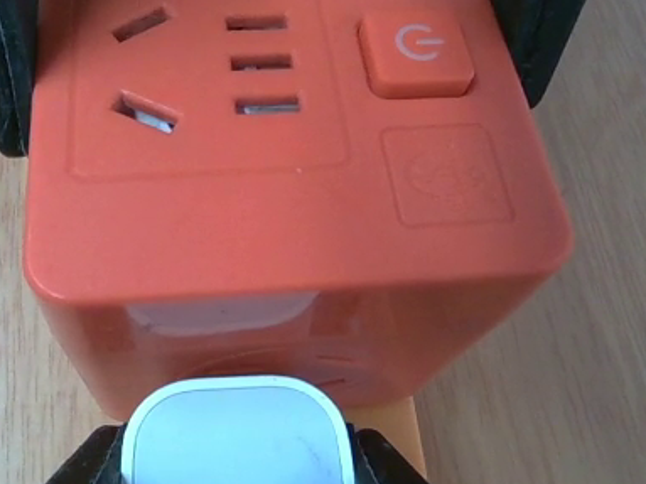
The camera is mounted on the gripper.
Along the camera's viewing axis, the white plug at <204, 473> is 0.077 m out.
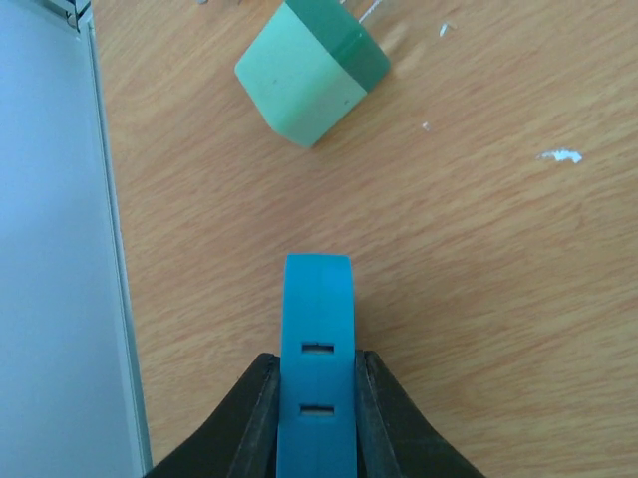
Along the camera's viewing axis, the blue slotted block at <319, 299> is 0.089 m out.
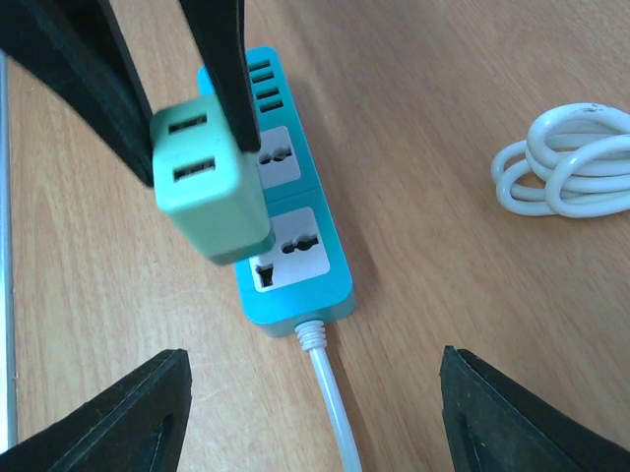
Along the camera's viewing axis, point <466, 304> is 0.184 m out.
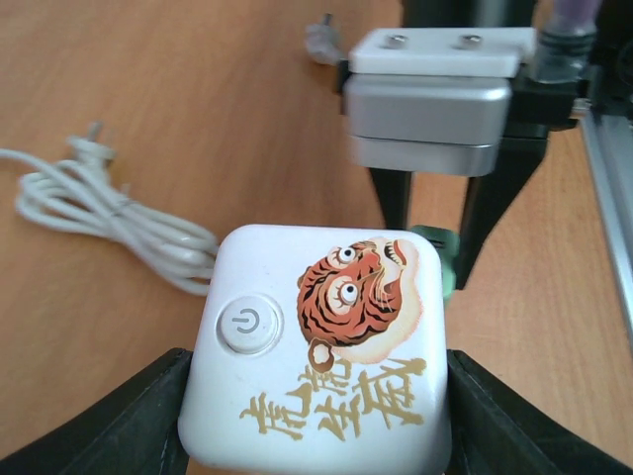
Along the camera's viewing axis, the tabletop at <199, 119> is 0.346 m out.
